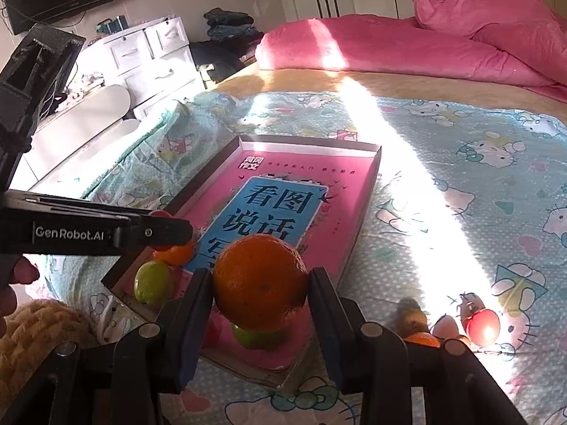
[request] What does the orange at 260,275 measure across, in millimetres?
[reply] 38
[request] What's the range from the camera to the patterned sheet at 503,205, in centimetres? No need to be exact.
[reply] 25
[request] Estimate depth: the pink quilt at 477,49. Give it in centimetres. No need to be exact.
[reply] 53
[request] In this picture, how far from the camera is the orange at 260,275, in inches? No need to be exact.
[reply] 4
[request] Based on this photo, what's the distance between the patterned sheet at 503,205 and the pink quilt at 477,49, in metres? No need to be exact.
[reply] 0.58
